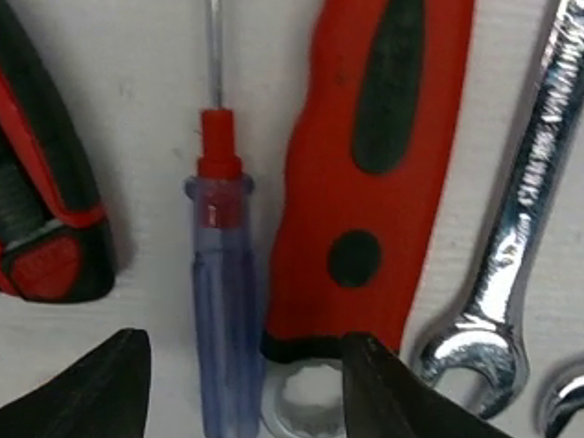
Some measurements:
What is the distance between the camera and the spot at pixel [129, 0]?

roughly 160 mm

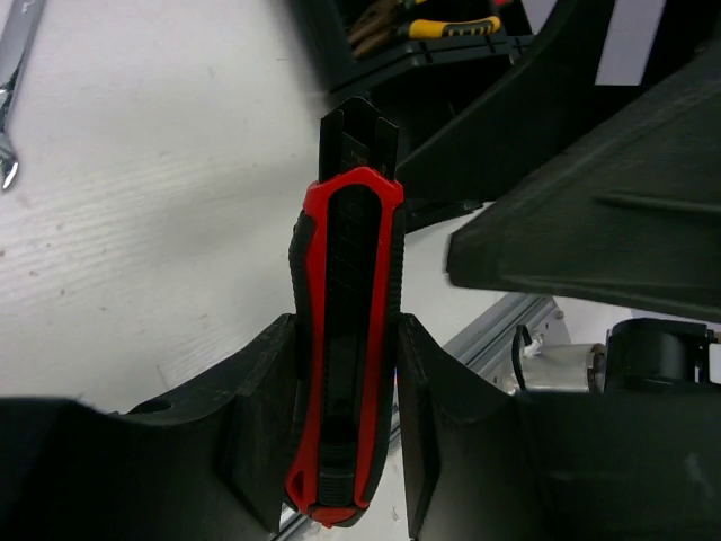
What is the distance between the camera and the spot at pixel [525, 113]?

roughly 169 mm

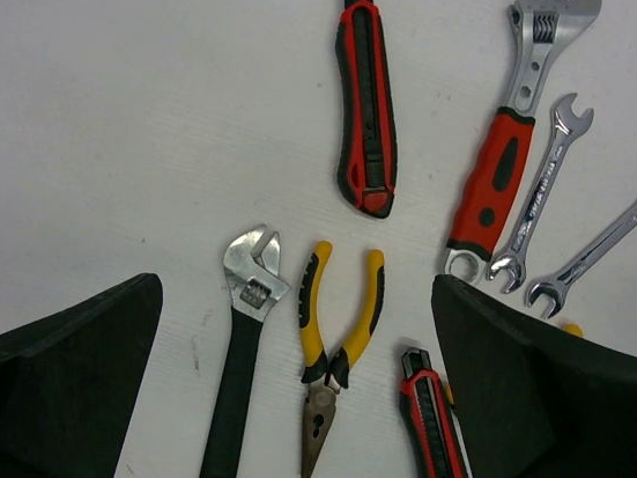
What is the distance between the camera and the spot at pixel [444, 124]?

roughly 324 mm

